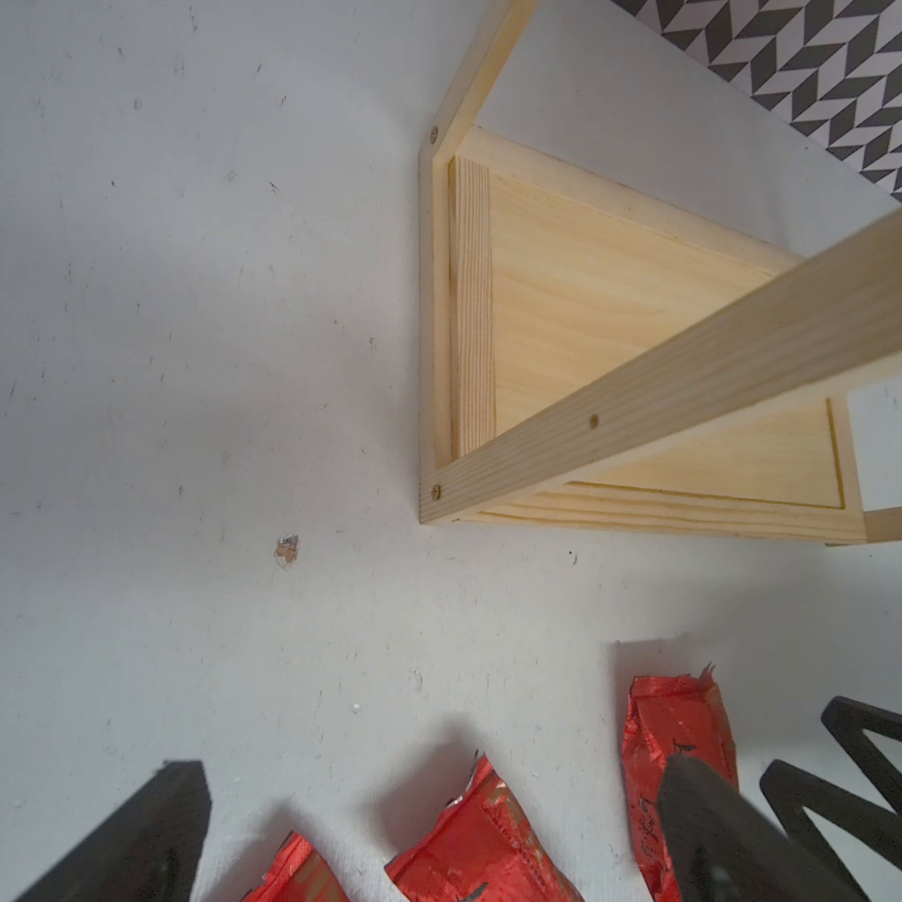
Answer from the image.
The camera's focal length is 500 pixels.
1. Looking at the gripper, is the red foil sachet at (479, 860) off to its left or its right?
right
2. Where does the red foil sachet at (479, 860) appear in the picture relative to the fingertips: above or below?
below
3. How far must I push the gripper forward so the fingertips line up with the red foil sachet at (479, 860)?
~5.1 cm
